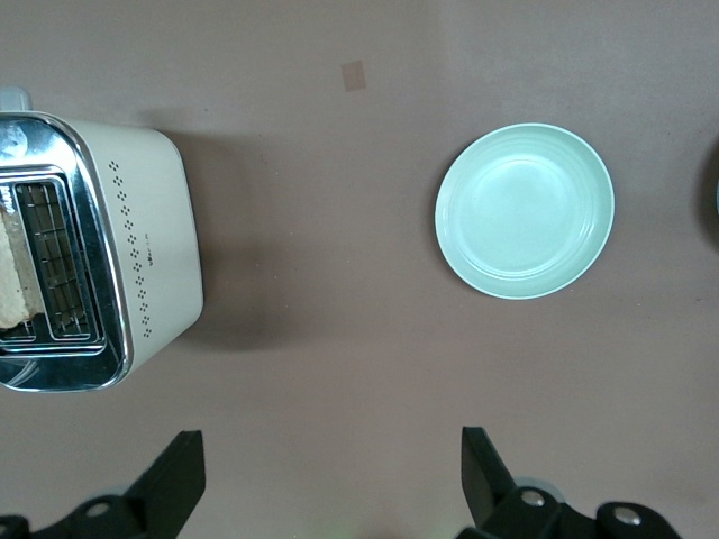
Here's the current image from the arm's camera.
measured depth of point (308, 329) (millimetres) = 567
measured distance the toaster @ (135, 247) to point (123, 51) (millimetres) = 259
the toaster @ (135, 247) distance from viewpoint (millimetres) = 404
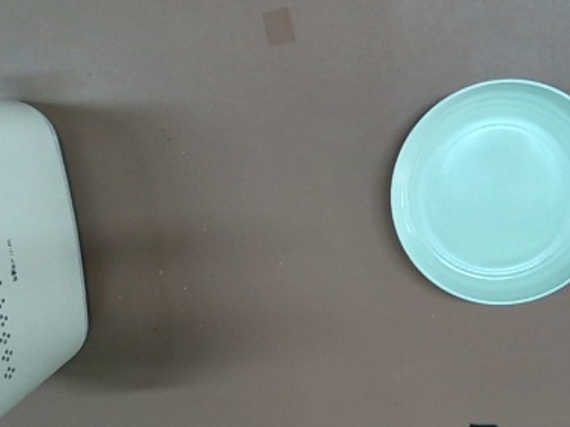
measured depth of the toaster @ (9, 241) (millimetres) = 455
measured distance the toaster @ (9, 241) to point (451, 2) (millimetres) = 407
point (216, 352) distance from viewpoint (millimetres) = 581
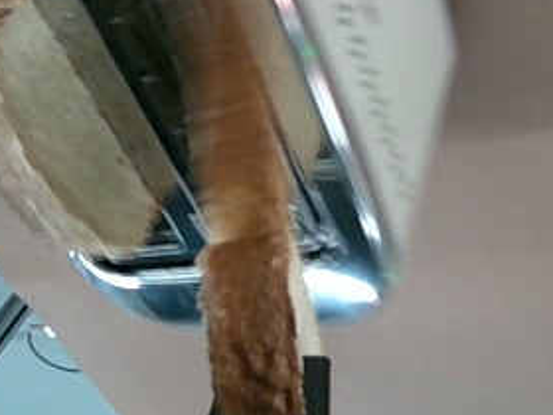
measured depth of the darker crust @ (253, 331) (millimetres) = 128
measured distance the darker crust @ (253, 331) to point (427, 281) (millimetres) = 437
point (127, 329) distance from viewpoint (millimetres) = 709
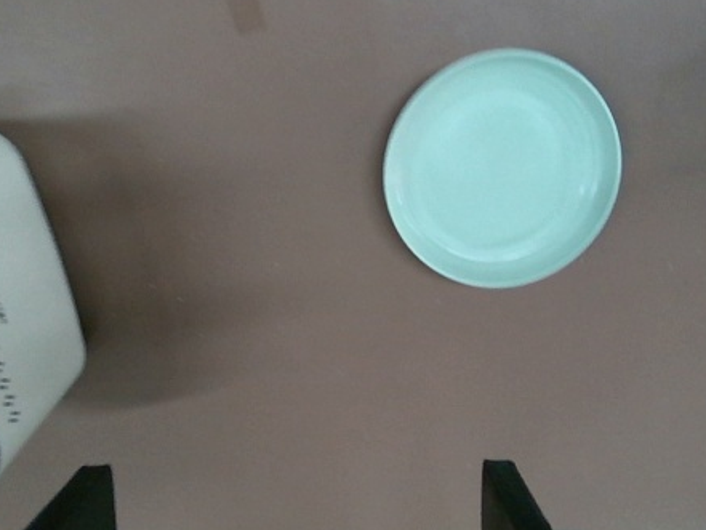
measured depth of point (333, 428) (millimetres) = 616
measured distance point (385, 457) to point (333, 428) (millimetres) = 61
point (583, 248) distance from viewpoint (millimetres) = 541
